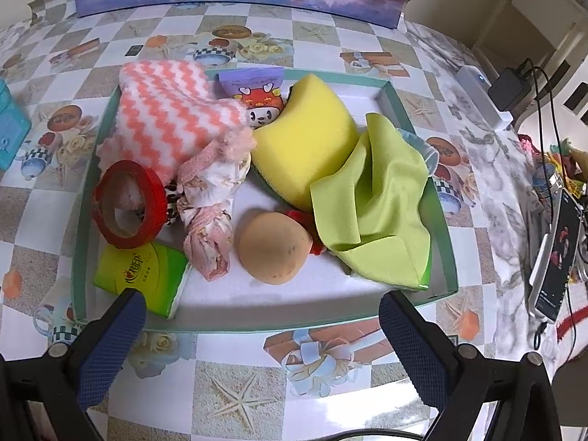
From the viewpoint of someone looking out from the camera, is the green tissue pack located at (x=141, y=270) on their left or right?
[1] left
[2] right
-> 1
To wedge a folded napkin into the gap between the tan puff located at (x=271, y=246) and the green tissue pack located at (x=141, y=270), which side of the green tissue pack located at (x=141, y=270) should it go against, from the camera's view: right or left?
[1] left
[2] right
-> 2
